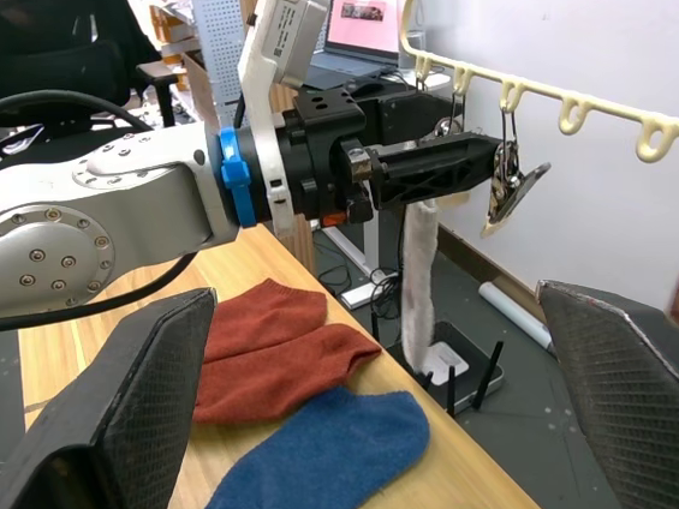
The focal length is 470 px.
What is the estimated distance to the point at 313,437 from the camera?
36.6 cm

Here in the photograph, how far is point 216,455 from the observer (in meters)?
0.366

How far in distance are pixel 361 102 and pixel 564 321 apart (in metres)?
0.183

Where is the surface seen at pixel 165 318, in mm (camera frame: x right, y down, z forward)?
(-30, 11, 80)

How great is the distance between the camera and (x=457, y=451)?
36.4 cm

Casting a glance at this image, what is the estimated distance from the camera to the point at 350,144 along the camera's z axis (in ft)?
0.728

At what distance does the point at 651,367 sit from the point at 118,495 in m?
0.077

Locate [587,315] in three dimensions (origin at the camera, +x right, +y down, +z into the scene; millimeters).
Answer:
(46, 11, 87)

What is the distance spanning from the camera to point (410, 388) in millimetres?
414

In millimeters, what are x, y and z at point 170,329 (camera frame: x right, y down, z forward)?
(-28, 13, 79)

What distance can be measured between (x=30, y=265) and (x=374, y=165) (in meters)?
0.155

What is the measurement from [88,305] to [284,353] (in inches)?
9.32

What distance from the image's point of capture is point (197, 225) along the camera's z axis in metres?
0.228

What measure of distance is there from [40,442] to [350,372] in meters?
0.369

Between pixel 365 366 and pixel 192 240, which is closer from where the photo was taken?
pixel 192 240

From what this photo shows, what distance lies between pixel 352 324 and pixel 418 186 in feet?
0.862

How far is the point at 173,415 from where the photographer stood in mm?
79

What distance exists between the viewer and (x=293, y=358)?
1.401 feet

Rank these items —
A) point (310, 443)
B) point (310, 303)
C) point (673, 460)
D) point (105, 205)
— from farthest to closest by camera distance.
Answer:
point (310, 303) > point (310, 443) > point (105, 205) > point (673, 460)

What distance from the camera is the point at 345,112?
0.220 meters

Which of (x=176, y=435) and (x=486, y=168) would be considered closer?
(x=176, y=435)

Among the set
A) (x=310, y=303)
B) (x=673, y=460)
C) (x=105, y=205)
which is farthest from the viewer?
(x=310, y=303)

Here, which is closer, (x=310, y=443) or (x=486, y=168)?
(x=486, y=168)
